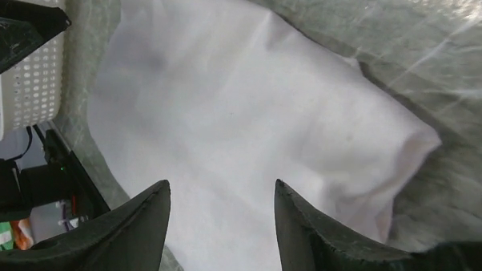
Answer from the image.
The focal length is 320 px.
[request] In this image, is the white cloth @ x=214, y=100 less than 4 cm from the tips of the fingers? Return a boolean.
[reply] false
